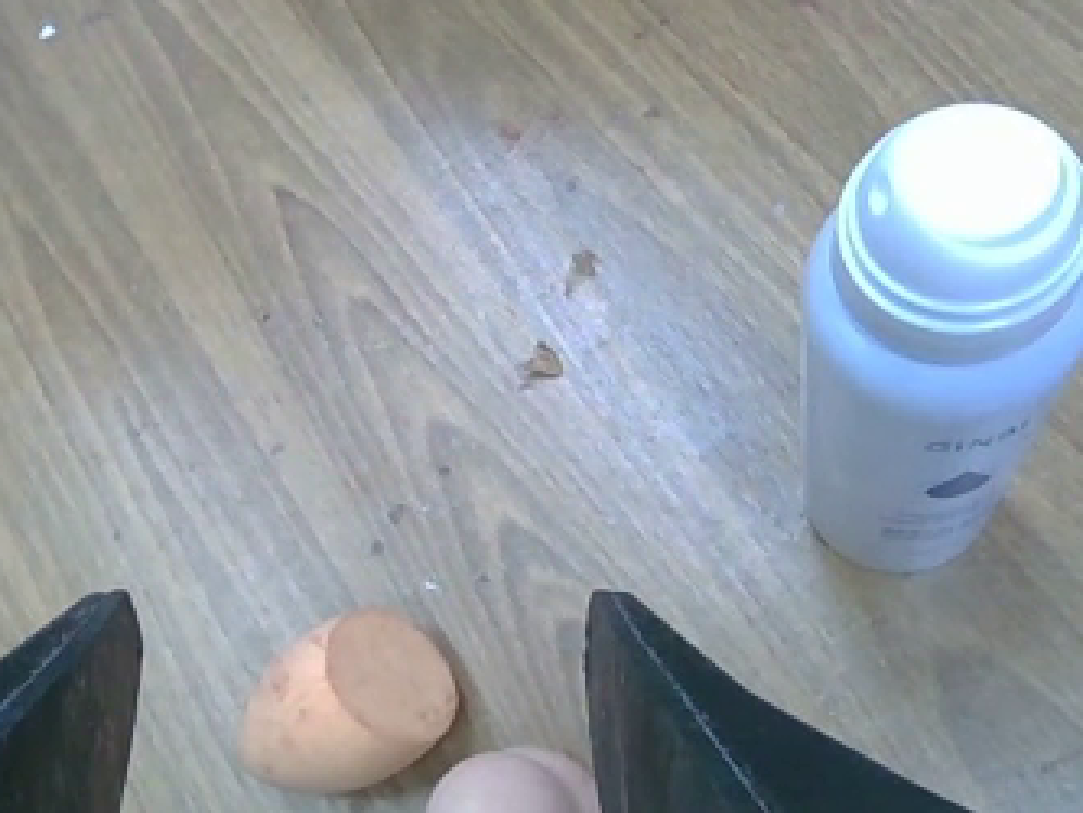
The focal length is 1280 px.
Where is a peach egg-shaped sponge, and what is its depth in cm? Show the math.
Location: (359, 694)
Endpoints: (251, 770), (435, 648)
Size in pixels = √((435 − 251)² + (770 − 648)²) = 221 px
Actual size ≈ 5.3 cm
Depth = focal length × actual size / size in pixels = 1280 × 5.3 / 221 = 30.7 cm
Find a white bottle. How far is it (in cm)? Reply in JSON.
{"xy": [954, 271], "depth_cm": 16.7}
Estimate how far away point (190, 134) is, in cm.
39.5
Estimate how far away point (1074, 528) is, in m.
0.291
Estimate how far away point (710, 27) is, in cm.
35.4
